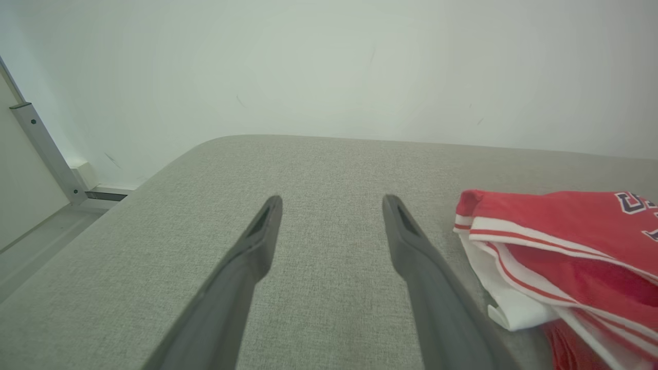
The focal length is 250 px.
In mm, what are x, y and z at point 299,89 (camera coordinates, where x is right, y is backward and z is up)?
(-73, -603, 257)

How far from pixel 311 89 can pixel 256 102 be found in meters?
0.15

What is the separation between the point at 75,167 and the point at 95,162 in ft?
0.18

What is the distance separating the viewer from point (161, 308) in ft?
0.62

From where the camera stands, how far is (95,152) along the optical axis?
2.529ft

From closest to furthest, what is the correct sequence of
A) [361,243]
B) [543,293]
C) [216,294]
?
1. [216,294]
2. [543,293]
3. [361,243]

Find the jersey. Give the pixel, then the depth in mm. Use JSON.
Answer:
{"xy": [566, 226], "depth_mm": 186}

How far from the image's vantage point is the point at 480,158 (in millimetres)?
391

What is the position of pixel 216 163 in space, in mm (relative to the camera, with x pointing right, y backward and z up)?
(-177, -389, 50)

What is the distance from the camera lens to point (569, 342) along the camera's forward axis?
15.9 cm

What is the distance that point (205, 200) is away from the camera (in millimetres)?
303

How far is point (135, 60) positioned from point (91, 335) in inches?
27.43

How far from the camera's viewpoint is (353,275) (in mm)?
214

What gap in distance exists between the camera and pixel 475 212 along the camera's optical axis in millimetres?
202

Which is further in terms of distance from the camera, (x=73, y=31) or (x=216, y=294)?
(x=73, y=31)

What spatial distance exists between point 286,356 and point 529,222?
0.21 metres

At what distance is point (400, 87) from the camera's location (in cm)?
57.8

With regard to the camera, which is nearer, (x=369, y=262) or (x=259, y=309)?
(x=259, y=309)
